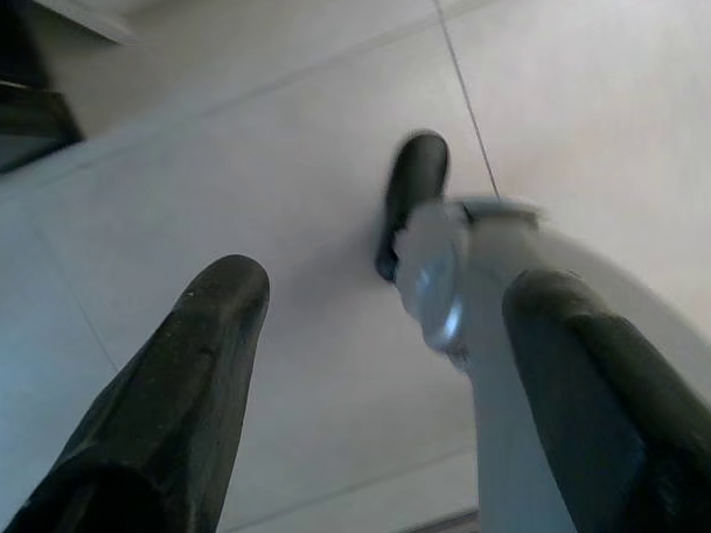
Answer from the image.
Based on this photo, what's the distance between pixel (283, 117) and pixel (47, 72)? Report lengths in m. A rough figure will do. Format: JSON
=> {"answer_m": 0.27}
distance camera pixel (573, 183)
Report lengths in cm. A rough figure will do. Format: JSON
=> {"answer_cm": 62}
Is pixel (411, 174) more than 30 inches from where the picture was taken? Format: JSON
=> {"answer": false}
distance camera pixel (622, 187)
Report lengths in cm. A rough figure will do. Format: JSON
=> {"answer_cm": 62}
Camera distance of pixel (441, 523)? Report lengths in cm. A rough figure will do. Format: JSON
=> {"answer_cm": 75}
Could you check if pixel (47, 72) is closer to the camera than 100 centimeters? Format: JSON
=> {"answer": true}
